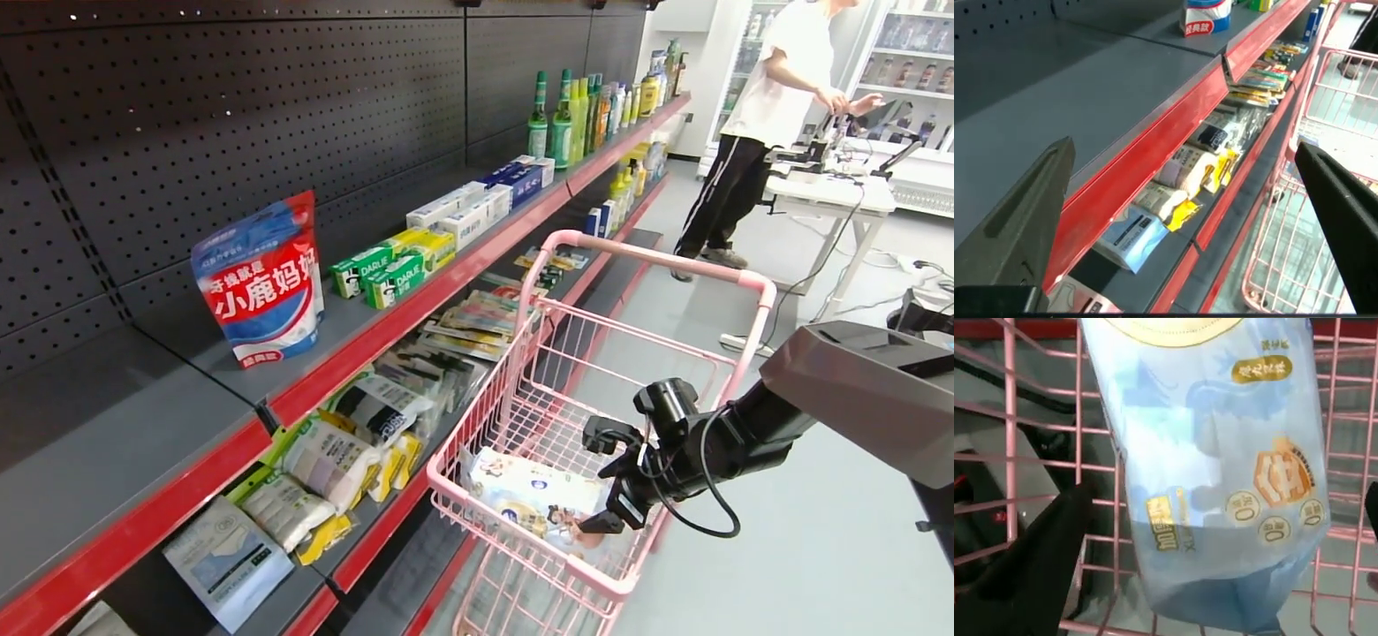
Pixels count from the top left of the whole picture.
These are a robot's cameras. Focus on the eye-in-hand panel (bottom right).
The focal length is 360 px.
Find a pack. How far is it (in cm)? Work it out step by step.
Location: (1222, 475)
Opposite edges: (1125, 480), (1325, 458)
Size in the image = sqrt((1325 - 1125)**2 + (480 - 458)**2) = 201 px
Physical size ~ 6.9 cm
Depth = focal length * physical size / size in the image = 360 * 6.9 / 201 = 12.4 cm
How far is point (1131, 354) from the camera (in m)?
0.114
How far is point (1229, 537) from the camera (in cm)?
11.8
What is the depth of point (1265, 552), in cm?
12.0
